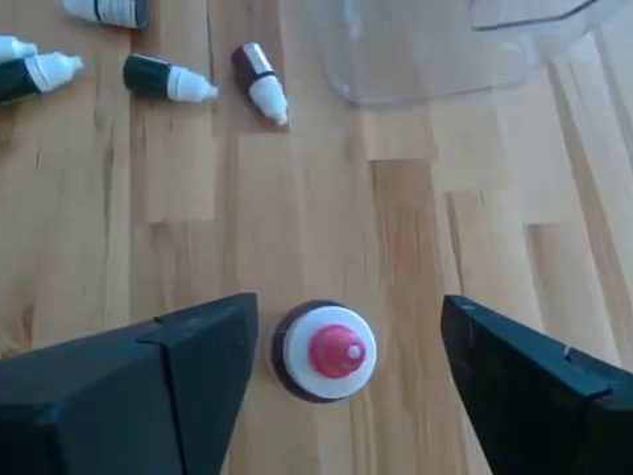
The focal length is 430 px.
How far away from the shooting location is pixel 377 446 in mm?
216

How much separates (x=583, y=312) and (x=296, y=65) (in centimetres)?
22.8

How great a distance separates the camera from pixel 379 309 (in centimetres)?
23.4

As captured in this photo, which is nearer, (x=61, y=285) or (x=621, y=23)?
(x=61, y=285)

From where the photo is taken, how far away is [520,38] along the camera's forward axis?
294 millimetres

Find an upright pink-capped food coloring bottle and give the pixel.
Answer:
(331, 352)

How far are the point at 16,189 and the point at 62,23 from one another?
0.103 meters

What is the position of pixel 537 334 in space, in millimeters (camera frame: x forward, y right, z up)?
(81, 42, -18)

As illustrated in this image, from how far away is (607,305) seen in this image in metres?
0.256

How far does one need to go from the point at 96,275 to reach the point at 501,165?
24.3 centimetres

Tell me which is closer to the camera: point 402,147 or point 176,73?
point 176,73

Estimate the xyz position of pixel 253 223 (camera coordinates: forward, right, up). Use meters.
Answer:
(0.235, -0.034, 0.008)

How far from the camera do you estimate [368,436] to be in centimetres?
21.7

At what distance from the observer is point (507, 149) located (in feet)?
0.893

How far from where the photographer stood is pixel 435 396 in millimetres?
227

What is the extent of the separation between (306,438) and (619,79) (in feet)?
1.044

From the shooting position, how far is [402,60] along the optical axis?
0.276m

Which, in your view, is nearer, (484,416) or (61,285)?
(484,416)
